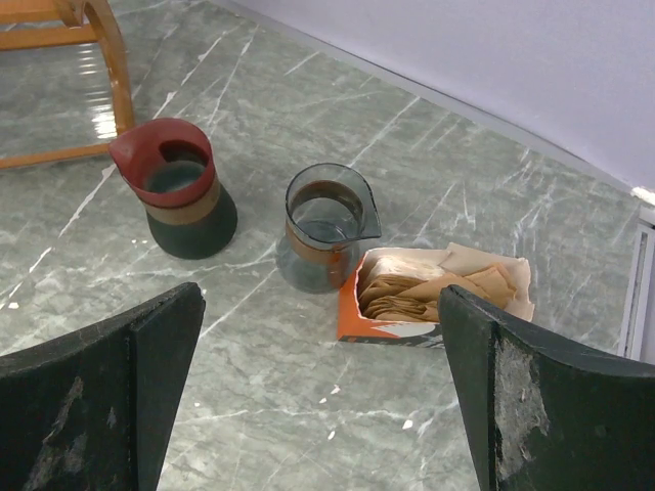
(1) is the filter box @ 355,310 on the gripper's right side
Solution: Yes.
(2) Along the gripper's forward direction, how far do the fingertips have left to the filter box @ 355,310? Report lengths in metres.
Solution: 0.072 meters.
